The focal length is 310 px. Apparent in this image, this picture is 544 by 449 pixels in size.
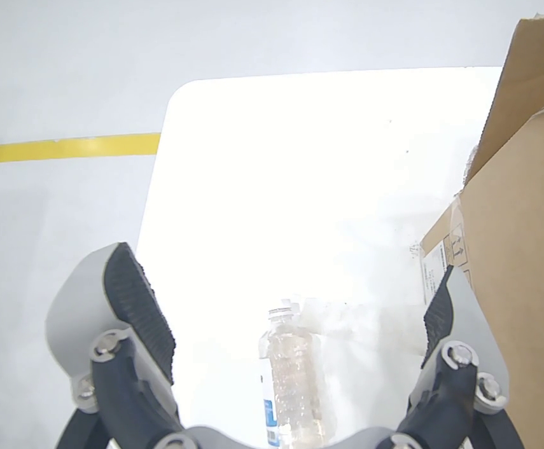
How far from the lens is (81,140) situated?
1.421 meters

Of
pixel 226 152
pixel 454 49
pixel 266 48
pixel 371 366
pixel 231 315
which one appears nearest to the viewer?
pixel 371 366

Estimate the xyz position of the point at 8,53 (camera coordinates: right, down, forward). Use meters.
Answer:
(-1.485, -0.968, 1.767)

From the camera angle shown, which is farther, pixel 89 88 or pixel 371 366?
pixel 89 88

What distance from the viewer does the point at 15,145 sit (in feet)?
4.968

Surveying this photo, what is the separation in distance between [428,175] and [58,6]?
229.7 centimetres

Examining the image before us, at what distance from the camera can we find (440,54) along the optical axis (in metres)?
1.156

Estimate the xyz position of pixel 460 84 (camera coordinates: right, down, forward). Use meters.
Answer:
(0.274, -0.205, 0.433)

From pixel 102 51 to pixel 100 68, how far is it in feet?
0.365

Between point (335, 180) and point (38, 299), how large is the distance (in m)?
1.344

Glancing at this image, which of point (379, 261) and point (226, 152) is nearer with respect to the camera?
point (379, 261)

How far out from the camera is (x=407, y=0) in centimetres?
126.8

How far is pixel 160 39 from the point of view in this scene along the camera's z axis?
4.942 feet

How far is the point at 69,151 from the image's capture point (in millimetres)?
1417

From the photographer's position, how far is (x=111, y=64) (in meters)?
1.530

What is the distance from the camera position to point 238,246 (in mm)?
436

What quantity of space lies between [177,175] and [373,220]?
308 mm

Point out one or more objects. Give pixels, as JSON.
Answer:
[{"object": "clear plastic bottle", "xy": [293, 386]}]
